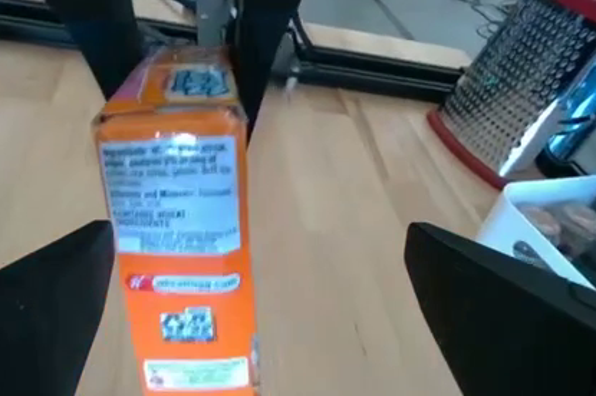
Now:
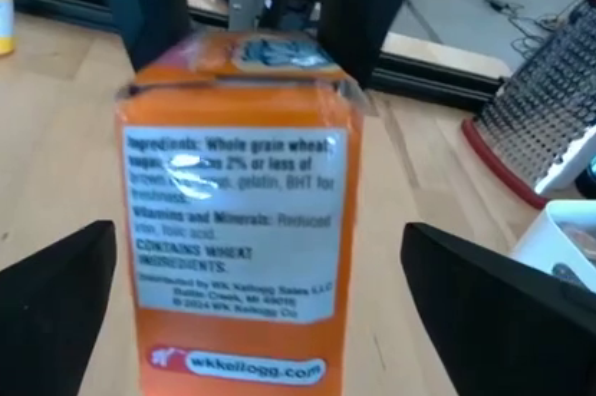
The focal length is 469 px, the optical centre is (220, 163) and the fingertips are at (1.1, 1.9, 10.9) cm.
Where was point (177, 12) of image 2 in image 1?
[132, 49]
